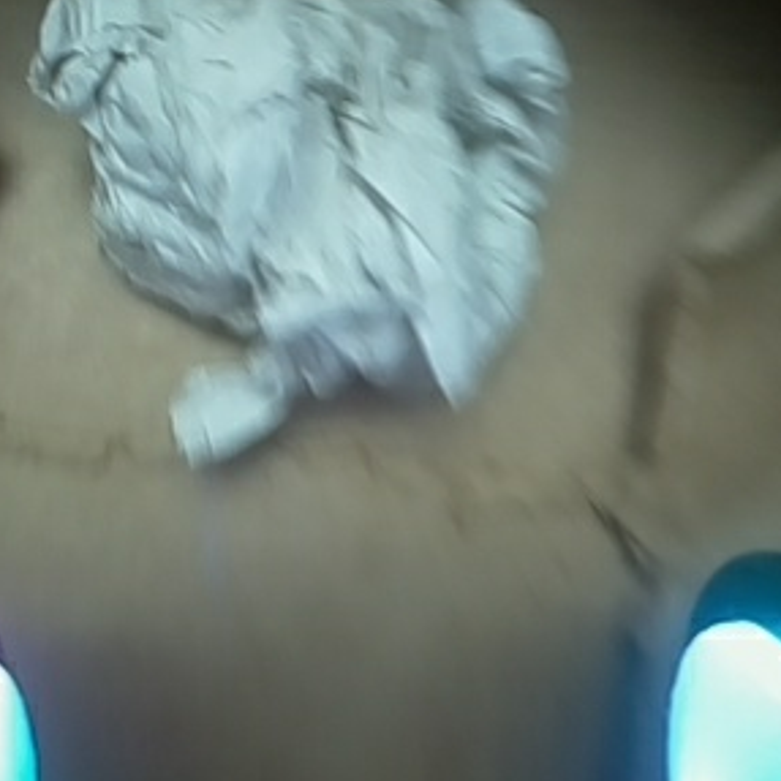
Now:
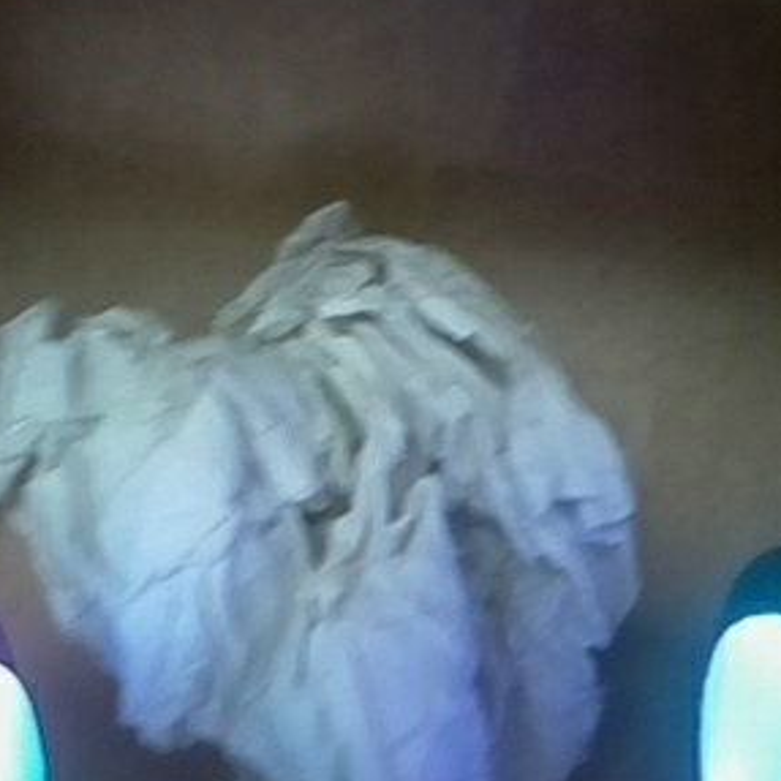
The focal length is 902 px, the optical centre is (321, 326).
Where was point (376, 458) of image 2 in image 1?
[376, 52]
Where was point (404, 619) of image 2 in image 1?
[419, 153]
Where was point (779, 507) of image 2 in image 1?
[625, 150]
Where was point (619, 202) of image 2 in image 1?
out of view
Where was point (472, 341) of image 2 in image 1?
out of view
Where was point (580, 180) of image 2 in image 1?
out of view
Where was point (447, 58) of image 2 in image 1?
out of view
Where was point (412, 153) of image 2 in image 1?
out of view
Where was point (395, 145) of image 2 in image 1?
out of view
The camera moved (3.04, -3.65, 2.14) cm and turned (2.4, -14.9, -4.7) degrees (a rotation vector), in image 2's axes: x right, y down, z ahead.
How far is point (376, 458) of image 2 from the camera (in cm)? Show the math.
Match in image 1: (376, 52)
Lens distortion: small
Corrected for the turn = (376, 52) rotated by (-2.4, 14.9, 4.7) degrees = (641, 95)
Parallax in y = 95 - 458 = -363 px
Pixels from centre = 95 - 326 = -231 px
Depth = (focal length * move down - pixels from centre * move ahead) / parallax = (902 * (-3.65) - (-231) * 2.14) / (-363) = (-3292.3 - (-494.34)) / (-363) = -2797.96 / (-363) = 7.7 cm
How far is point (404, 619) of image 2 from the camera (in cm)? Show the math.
Match in image 1: (419, 153)
Lens distortion: small
Corrected for the turn = (419, 153) rotated by (-2.4, 14.9, 4.7) degrees = (681, 201)
Parallax in y = 201 - 619 = -418 px
Pixels from centre = 201 - 326 = -125 px
Depth = (focal length * move down - pixels from centre * move ahead) / parallax = (902 * (-3.65) - (-125) * 2.14) / (-418) = (-3292.3 - (-267.5)) / (-418) = -3024.8 / (-418) = 7.2 cm
